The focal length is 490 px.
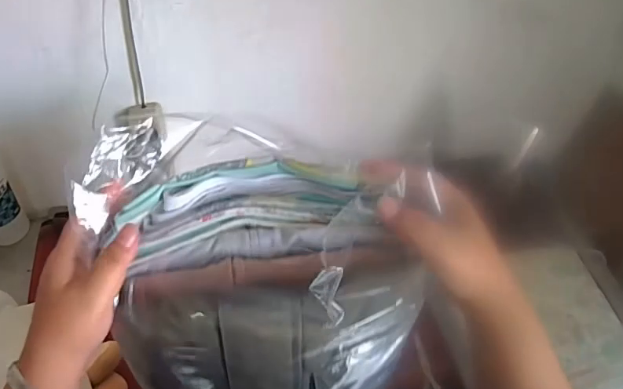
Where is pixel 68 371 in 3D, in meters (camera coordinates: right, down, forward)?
(-0.156, 0.113, 0.269)

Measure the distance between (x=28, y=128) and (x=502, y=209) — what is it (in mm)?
883

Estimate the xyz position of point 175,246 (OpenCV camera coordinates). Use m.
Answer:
(-0.099, 0.037, 0.342)

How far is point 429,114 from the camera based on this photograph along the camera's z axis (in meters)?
0.898

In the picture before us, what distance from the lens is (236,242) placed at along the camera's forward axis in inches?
13.83

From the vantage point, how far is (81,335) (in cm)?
27.4

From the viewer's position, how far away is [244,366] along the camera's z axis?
1.029 feet

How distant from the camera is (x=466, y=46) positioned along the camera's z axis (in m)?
0.872

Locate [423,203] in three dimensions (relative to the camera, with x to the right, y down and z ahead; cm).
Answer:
(7.9, 0.4, 33.7)

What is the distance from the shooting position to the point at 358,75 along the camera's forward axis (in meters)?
0.825

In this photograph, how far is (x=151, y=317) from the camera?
29.6 centimetres

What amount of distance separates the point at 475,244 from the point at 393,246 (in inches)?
2.42

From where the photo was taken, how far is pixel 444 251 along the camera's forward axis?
318mm

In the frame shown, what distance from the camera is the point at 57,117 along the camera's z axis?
726 millimetres
